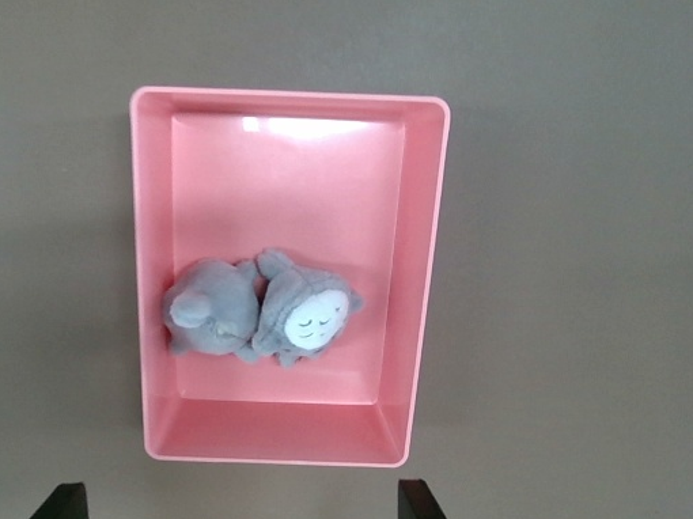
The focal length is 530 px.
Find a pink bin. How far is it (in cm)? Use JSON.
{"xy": [321, 177], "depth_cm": 50.3}
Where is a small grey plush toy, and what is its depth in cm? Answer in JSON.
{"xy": [212, 303], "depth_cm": 47.0}
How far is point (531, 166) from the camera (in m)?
0.496
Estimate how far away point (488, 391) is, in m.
0.568
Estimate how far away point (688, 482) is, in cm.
60.1
